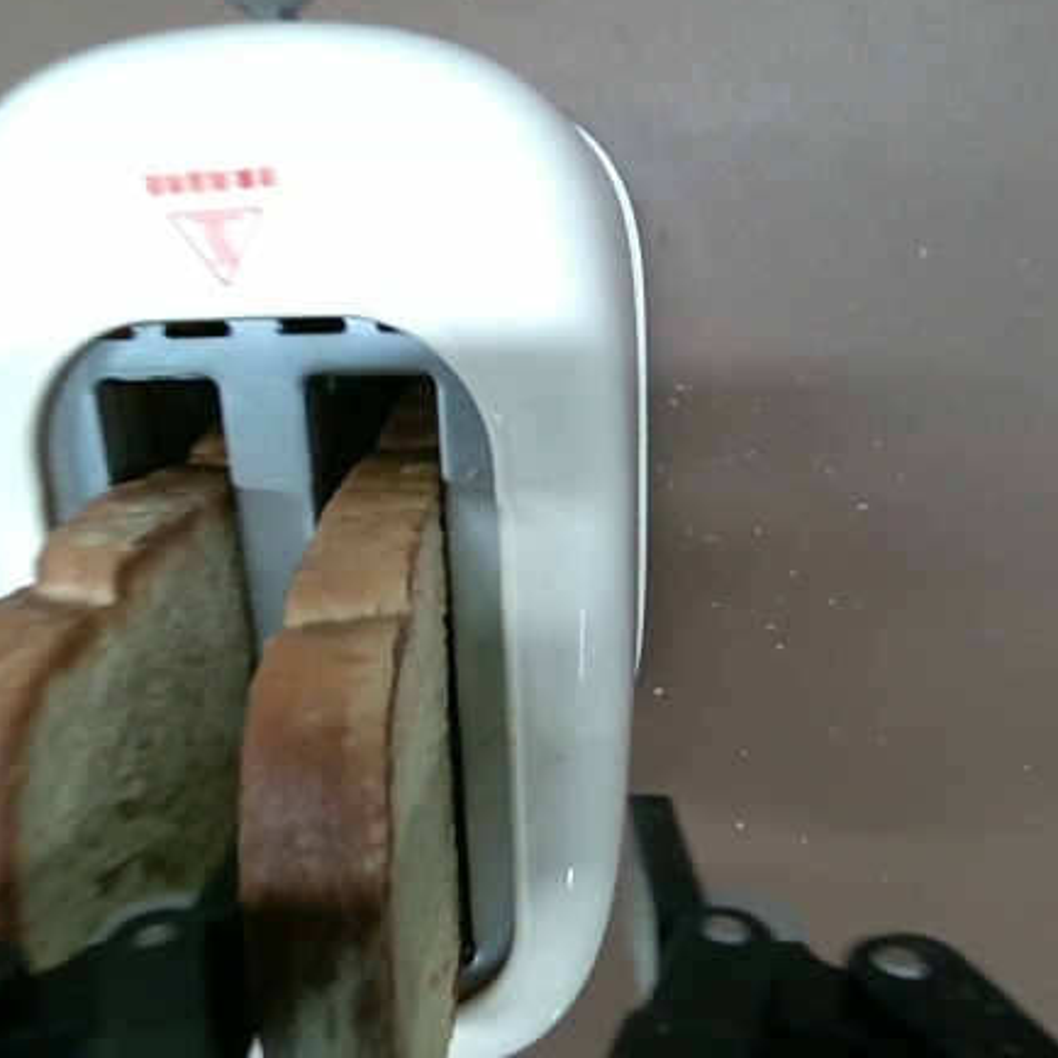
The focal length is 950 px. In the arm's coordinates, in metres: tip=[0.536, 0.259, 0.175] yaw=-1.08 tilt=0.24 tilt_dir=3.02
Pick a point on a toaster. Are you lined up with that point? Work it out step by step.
Toaster: at (542, 500)
Going straight down, the gripper lands at: (465, 840)
Offset right in the picture ≈ 0.012 m
Offset up in the picture ≈ 0.055 m
Picture right, in the arm's axes = (cos(yaw), sin(yaw)) = (cos(-1.08), sin(-1.08)) = (0.471, -0.882)
Picture up, in the arm's axes = (-sin(yaw), cos(yaw)) = (0.882, 0.471)
Move = offset right · picture right + offset up · picture up = 0.012 · (0.471, -0.882) + 0.055 · (0.882, 0.471) = (0.054, 0.015) m
Target = tip + move = (0.536, 0.259) + (0.054, 0.015) = (0.590, 0.274) m
Length of the move = √(0.054² + 0.015²) = 0.056 m
Lined up (within 0.02 m)? 0.056 ≥ 0.02, so no
